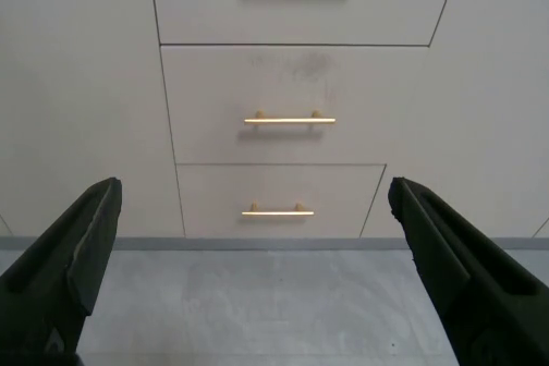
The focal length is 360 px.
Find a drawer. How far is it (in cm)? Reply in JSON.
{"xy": [331, 188], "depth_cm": 75.1}
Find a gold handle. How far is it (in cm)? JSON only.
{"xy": [316, 119], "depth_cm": 60.8}
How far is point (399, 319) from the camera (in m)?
0.778
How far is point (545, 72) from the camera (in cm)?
57.9
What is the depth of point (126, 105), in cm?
60.1
